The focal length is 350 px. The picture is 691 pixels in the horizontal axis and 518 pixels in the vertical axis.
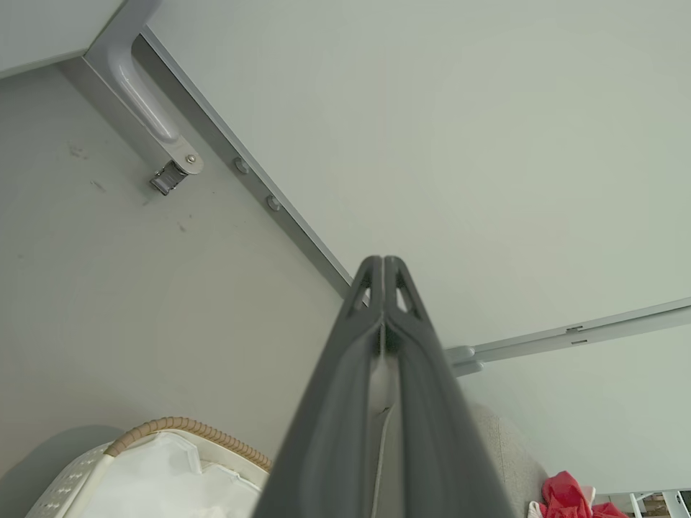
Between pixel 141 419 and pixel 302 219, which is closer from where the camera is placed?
pixel 141 419

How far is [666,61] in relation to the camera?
413 millimetres

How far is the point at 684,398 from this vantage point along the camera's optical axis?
2.756 feet

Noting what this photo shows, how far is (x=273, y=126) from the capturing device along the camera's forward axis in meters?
0.621

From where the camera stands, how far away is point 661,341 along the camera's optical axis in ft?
2.419

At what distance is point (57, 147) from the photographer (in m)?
0.483

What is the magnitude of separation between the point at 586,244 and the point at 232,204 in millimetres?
693

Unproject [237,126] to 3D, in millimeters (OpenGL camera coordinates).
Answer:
(-195, 241, -638)

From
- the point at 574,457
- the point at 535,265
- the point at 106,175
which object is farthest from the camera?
the point at 574,457

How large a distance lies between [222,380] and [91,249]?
26.8 cm

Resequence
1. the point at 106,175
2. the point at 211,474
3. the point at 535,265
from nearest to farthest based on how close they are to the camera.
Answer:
the point at 211,474, the point at 106,175, the point at 535,265

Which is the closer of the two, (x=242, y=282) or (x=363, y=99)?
(x=363, y=99)

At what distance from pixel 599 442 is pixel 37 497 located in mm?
1365

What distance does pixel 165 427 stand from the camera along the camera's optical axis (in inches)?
13.59

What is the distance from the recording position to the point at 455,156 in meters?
0.580

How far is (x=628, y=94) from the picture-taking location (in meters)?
0.454

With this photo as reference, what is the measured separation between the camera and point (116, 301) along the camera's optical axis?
0.489m

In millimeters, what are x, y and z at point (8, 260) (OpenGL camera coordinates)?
(-383, -1, -408)

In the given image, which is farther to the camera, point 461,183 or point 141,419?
point 461,183

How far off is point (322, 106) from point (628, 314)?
30.40 inches

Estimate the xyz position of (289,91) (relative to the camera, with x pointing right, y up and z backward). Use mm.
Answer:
(-91, 277, -573)

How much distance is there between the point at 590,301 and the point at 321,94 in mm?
690

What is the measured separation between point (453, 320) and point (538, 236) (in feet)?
0.973
